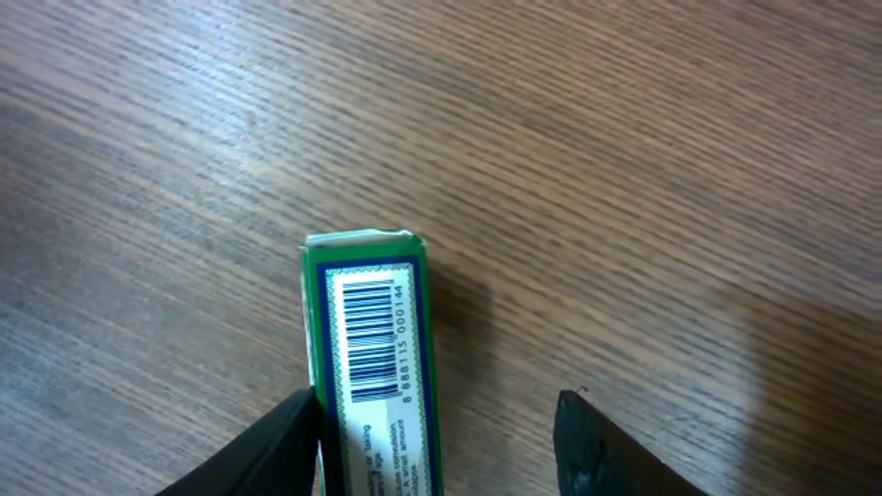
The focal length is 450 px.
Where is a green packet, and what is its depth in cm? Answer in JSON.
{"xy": [365, 266], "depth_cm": 8.6}
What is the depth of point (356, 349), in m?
0.086
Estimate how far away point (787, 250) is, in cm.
12.0
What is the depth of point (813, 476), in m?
0.118
